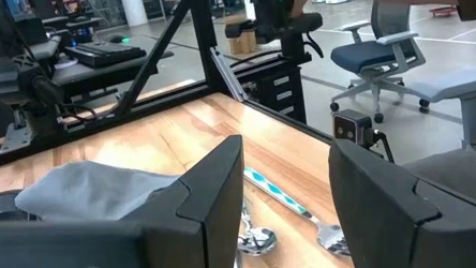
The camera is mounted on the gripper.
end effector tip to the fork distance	0.26 m
